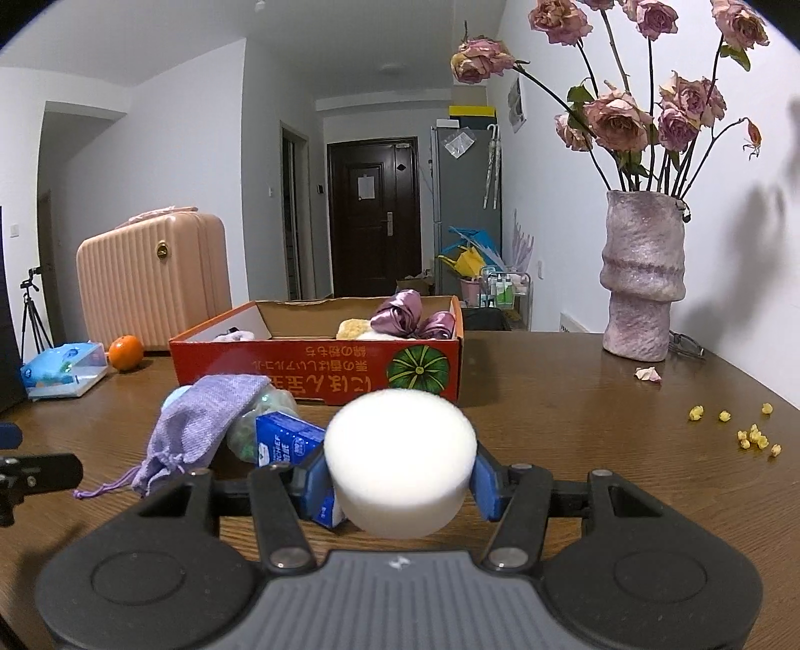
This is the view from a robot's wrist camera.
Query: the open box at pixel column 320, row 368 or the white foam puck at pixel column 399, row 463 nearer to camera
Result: the white foam puck
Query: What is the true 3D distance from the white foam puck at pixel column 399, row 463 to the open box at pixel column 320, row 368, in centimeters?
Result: about 25.6 cm
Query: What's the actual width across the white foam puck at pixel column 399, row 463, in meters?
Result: about 0.047 m
